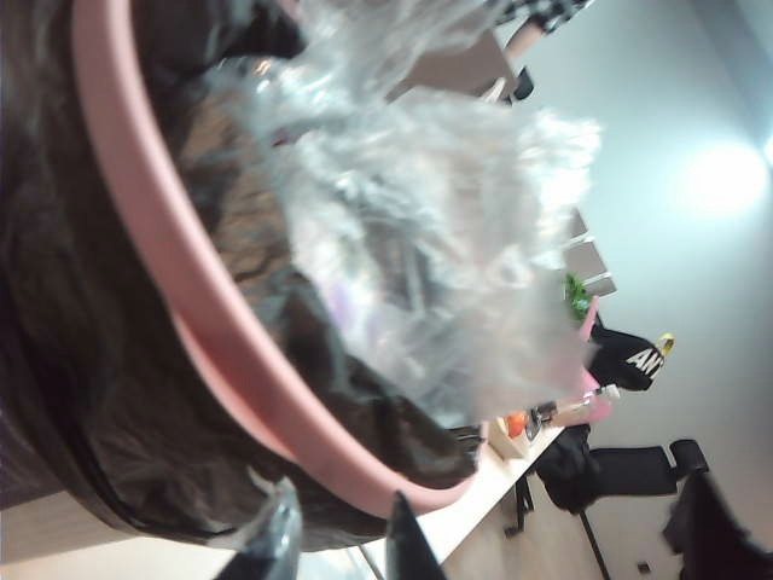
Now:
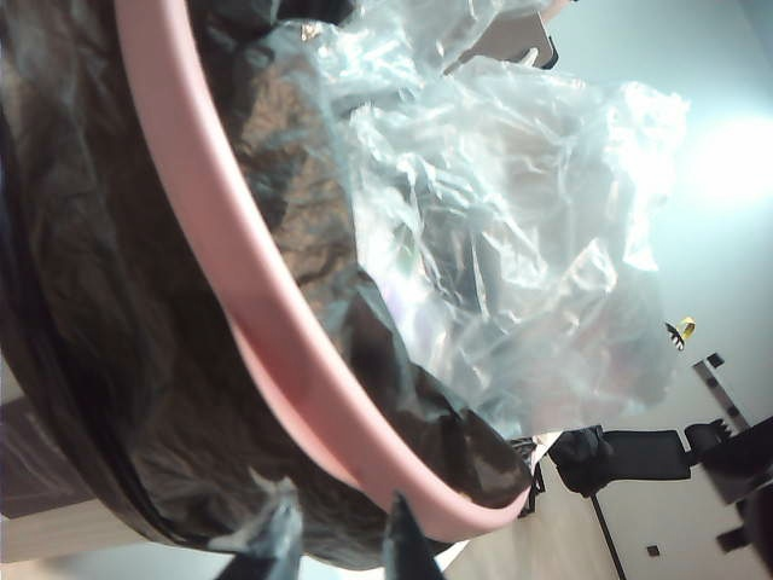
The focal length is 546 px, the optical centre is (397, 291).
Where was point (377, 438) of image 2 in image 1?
[306, 415]
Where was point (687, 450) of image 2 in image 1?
[673, 465]
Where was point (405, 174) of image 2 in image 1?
[344, 189]
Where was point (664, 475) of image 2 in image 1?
[652, 490]
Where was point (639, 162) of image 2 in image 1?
[551, 176]
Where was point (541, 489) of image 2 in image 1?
[530, 509]
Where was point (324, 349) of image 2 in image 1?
[256, 336]
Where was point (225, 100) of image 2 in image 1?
[168, 124]
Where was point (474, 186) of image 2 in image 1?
[410, 200]
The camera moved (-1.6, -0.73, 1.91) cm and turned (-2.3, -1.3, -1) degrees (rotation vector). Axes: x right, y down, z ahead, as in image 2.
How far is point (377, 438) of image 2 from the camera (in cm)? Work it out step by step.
Same point in image 1: (306, 415)
Lens distortion: small
With the camera's turn undone = (306, 415) rotated by (2.3, 1.3, 1) degrees = (317, 390)
Disparity in x = 317 - 377 = -60 px
Pixels from centre = 317 - 397 = -80 px
Depth = (focal length * move right - pixels from centre * move ahead) / disparity = (546 * (-1.6) - (-80) * 1.91) / (-60) = (-873.6 - (-152.8)) / (-60) = -720.8 / (-60) = 12.0 cm
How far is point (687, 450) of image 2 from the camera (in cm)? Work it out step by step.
Same point in image 1: (673, 465)
Lens distortion: small
With the camera's turn undone = (673, 465) rotated by (2.3, 1.3, 1) degrees = (682, 448)
Disparity in x = 682 - 687 = -5 px, too small to triangulate
Depth: about 320.9 cm
